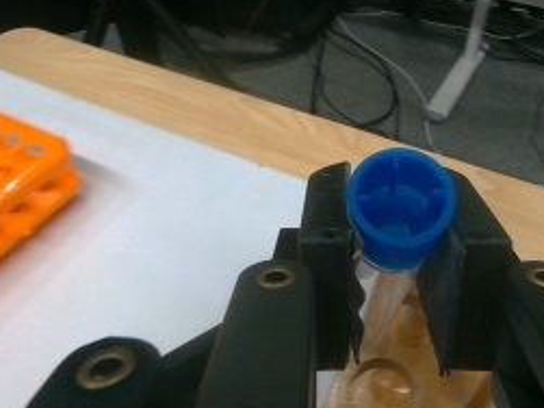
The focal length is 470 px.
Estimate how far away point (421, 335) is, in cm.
17.5
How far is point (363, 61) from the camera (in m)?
1.689
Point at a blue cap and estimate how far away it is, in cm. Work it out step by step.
Location: (399, 187)
Endpoints: (400, 148), (400, 270)
Apparent size = 270 − 148 = 122 px
Actual size ≈ 2.2 cm
Distance = focal length × actual size ÷ apparent size = 470 × 2.2 ÷ 122 = 8.5 cm
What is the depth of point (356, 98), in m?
1.529
